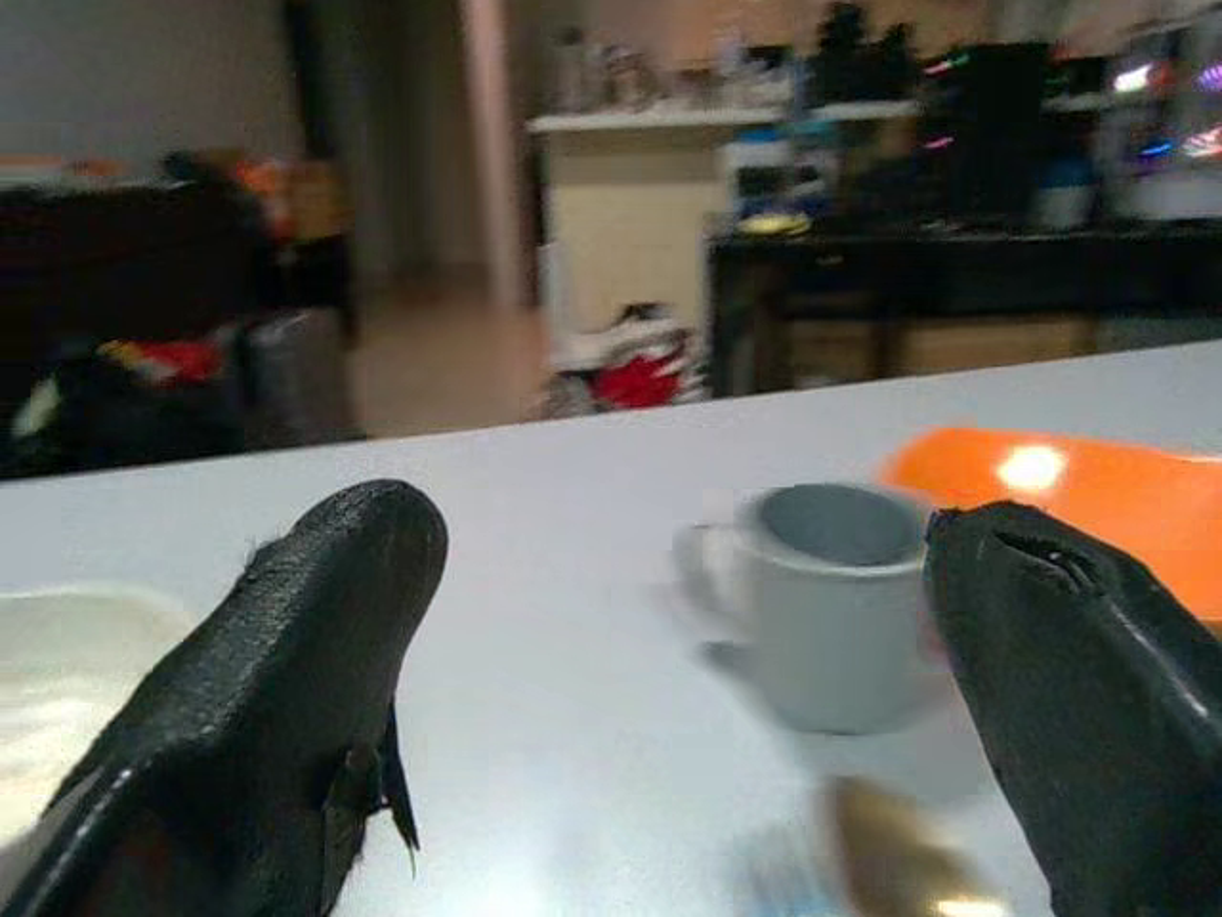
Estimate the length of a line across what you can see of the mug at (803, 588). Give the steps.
Physical size: about 10.6 cm
Opposite edges: (797, 486), (813, 732)
Apparent size = sqrt((813 - 797)^2 + (732 - 486)^2) = 247 px
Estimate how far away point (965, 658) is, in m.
0.091
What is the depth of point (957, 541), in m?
0.093
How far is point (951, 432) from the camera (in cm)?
46.3
